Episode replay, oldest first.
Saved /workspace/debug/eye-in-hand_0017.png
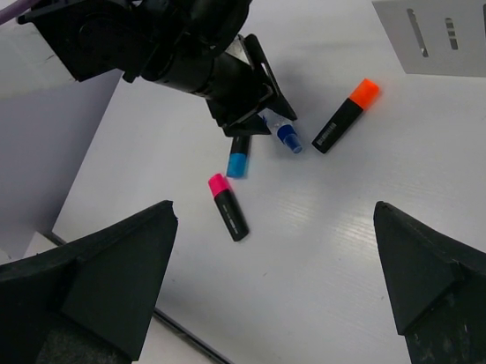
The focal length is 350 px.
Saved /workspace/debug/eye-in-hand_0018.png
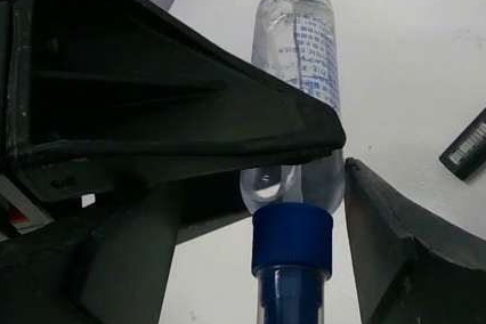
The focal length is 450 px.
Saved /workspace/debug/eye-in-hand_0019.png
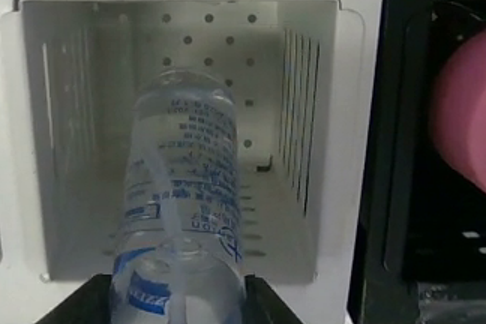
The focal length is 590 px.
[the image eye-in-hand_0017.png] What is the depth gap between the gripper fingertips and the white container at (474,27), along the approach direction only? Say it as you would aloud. two hundred four millimetres
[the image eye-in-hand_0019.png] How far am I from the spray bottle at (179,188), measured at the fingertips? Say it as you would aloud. twenty-five millimetres
